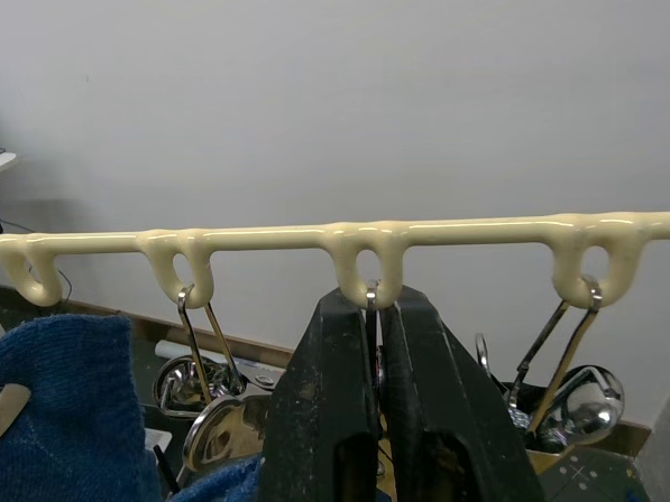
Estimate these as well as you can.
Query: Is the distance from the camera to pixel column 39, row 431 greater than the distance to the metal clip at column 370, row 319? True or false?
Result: true
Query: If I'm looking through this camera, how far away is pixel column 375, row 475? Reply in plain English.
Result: Roughly 0.062 meters from the viewpoint.
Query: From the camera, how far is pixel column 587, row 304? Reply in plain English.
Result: Estimated at 0.094 meters.
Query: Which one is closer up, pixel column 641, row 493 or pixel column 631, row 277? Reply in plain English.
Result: Pixel column 631, row 277, I think.
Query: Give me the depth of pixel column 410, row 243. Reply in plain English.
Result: Pixel column 410, row 243 sits about 0.084 meters away.
